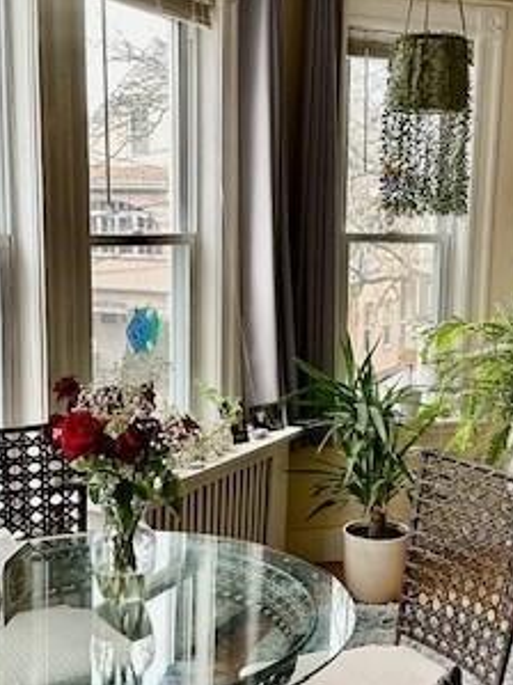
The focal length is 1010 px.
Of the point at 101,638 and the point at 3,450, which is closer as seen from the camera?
the point at 101,638

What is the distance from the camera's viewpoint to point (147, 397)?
2.07 m

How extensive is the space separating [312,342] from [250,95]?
3.39ft

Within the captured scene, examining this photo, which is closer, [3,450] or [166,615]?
[166,615]

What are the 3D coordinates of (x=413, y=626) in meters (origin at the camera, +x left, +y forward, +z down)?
(-0.41, 2.59, 0.75)

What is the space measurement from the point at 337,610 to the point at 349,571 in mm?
1832

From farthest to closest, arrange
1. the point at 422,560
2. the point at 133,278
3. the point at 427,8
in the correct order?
the point at 427,8, the point at 133,278, the point at 422,560

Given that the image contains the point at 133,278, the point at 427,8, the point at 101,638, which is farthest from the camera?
the point at 427,8

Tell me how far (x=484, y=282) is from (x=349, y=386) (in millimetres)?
1021

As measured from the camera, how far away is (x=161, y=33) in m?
3.62

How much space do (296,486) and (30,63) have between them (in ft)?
7.15

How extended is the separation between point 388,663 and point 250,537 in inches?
62.3

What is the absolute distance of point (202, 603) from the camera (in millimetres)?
2173

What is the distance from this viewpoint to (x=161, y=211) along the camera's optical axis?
12.1 feet

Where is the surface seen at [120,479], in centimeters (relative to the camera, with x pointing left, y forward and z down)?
(28, 205, 28)

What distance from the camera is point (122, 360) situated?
3.44 m

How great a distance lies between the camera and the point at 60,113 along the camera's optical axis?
3.01 metres

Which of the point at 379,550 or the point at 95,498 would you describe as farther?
the point at 379,550

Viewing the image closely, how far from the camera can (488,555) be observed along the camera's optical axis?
2.42 meters

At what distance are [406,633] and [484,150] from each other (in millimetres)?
2591

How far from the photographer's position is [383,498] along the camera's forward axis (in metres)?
3.90

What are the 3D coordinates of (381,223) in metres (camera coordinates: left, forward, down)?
(-0.55, 4.45, -0.52)

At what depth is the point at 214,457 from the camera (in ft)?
11.8
